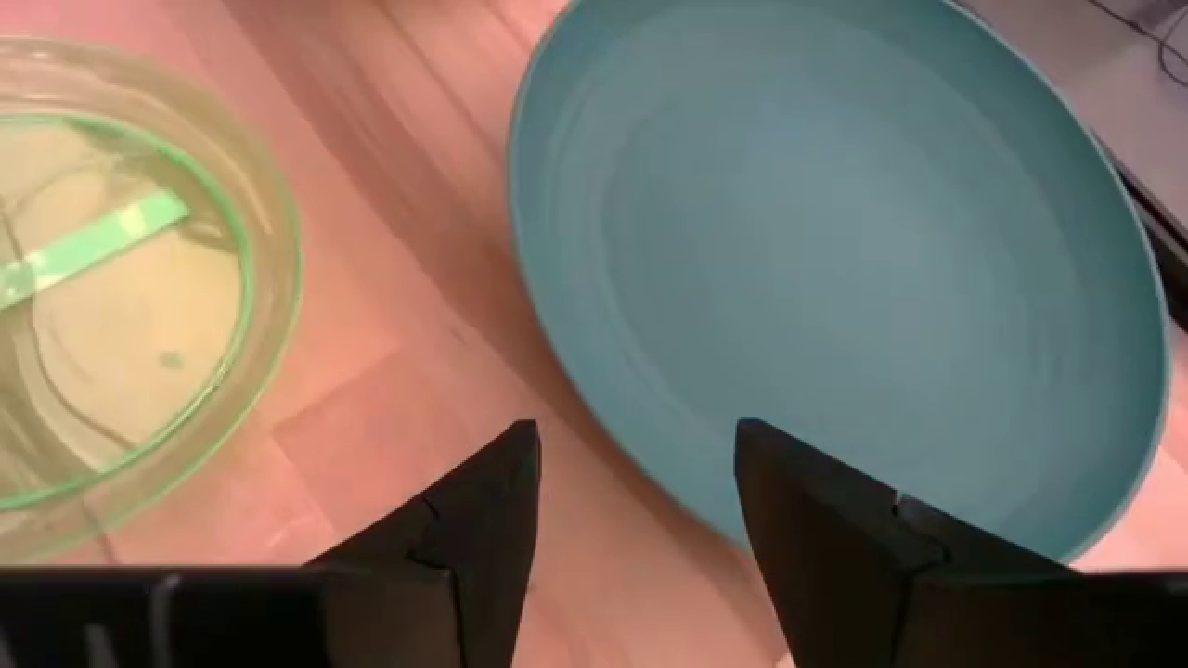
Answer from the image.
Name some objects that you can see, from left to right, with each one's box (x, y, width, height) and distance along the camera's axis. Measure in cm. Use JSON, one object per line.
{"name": "green plastic strip", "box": [0, 189, 189, 123], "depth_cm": 18.4}
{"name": "clear glass bowl", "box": [0, 37, 303, 525], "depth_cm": 17.2}
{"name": "blue oval plate", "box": [510, 0, 658, 559], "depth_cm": 25.8}

